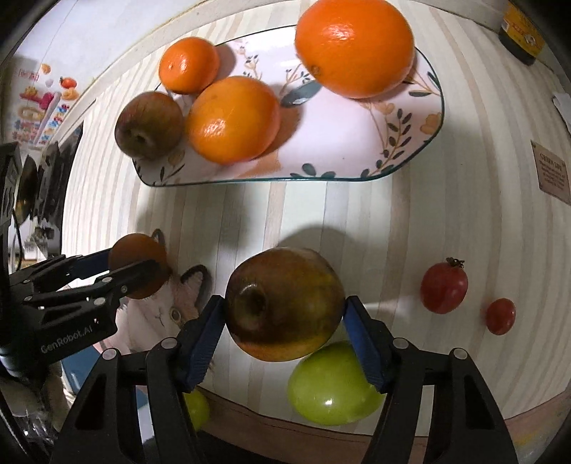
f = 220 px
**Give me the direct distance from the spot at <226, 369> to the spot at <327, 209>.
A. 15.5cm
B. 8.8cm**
A. 15.5cm

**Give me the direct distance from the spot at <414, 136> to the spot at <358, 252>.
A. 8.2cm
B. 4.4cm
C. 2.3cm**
A. 8.2cm

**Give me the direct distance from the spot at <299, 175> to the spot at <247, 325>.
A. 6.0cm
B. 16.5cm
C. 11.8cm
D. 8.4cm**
D. 8.4cm

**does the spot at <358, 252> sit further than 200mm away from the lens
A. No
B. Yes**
A. No

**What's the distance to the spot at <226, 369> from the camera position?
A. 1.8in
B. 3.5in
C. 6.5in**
C. 6.5in

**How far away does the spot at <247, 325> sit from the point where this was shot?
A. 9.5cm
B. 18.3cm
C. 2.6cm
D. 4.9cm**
A. 9.5cm

